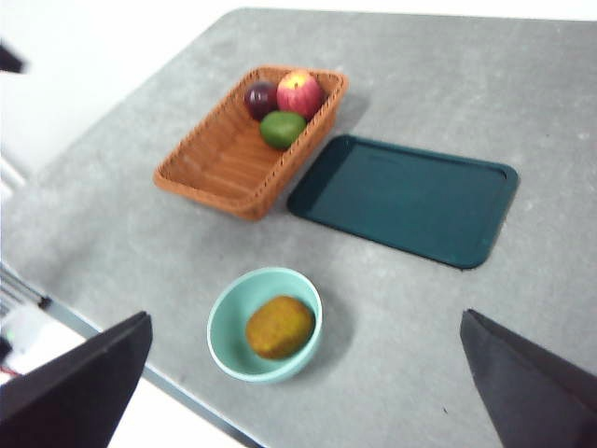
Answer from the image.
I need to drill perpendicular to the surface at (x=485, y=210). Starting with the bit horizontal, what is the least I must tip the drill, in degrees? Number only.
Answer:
87
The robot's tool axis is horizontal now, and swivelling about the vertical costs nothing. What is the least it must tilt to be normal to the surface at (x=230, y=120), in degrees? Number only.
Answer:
19
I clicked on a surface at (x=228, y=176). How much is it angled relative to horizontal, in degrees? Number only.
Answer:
0
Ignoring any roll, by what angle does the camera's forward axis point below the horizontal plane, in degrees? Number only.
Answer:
49
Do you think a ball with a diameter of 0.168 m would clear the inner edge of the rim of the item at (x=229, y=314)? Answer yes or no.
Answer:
no
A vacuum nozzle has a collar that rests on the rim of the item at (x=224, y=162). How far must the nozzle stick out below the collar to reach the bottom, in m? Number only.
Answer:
0.054
